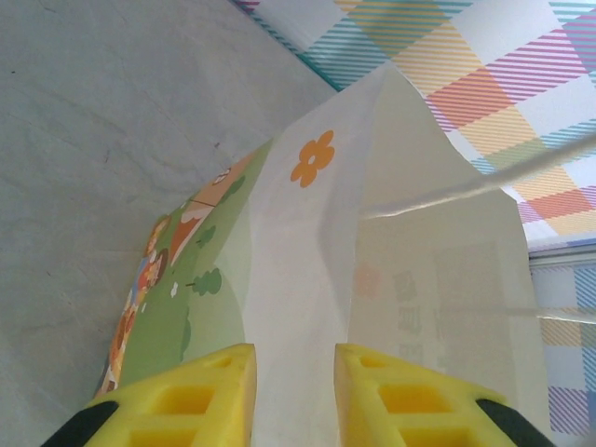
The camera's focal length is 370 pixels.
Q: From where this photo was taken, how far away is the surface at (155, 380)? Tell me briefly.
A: 0.070 m from the camera.
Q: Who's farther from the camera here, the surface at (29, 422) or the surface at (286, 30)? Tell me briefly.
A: The surface at (286, 30), I'd say.
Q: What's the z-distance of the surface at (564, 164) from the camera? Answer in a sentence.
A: It's roughly 0.610 m from the lens.
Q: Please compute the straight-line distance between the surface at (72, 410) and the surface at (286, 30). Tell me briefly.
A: About 0.488 m.
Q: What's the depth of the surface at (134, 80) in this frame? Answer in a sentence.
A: It's roughly 0.351 m from the lens.
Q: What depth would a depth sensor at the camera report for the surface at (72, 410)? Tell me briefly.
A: Roughly 0.271 m from the viewpoint.
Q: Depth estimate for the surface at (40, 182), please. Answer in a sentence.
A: It's 0.287 m away.
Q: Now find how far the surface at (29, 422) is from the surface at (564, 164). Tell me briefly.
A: Roughly 0.774 m in a straight line.
